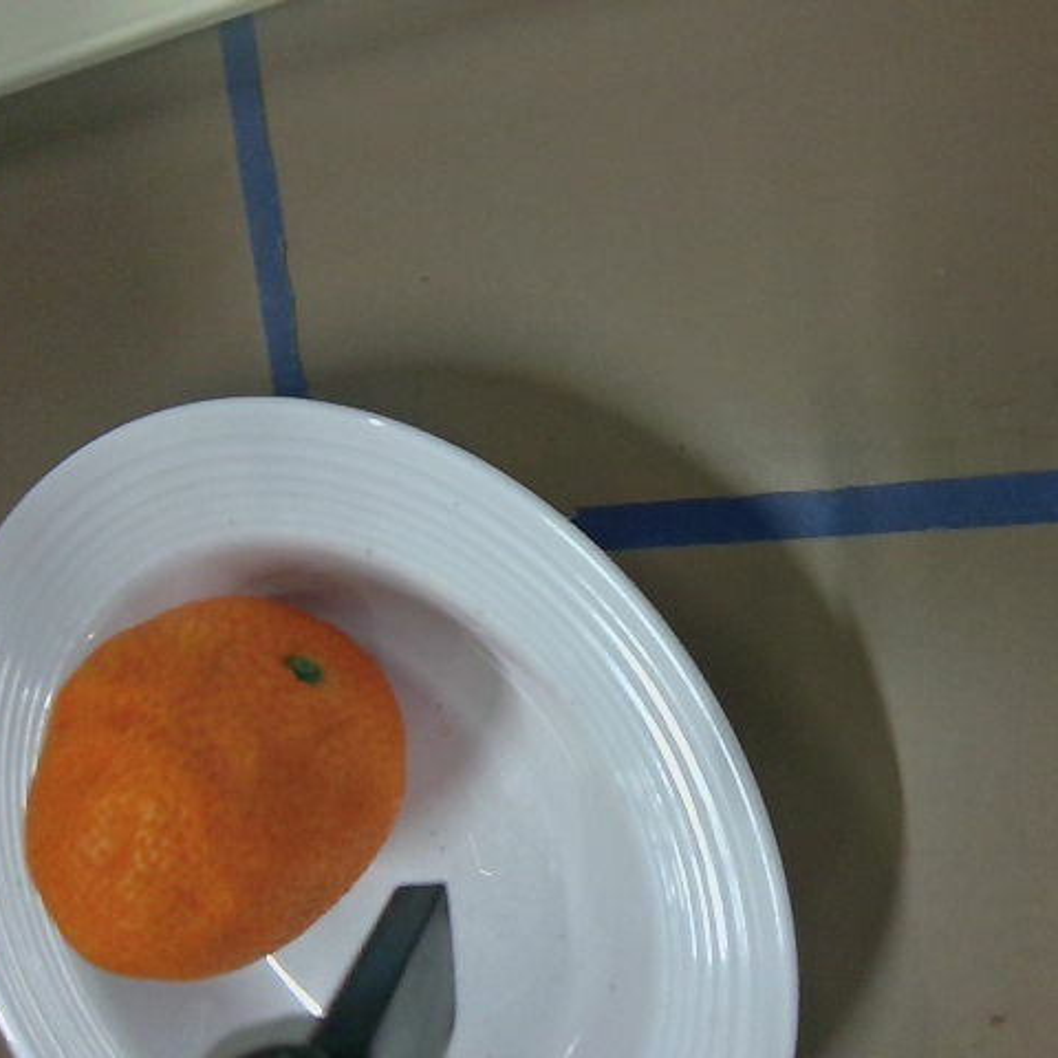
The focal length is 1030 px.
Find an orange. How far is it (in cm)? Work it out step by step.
Location: (223, 765)
Endpoints: (83, 664), (327, 908)
Span in the image = √((327 − 83)² + (908 − 664)²) = 345 px
Physical span ≈ 6.7 cm
Distance = focal length × physical span ÷ span in the image = 1030 × 6.7 ÷ 345 = 20.0 cm
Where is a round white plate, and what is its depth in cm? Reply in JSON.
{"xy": [585, 814], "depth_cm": 22.1}
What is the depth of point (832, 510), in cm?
20.4
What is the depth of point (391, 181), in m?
0.225
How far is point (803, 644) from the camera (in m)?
0.210
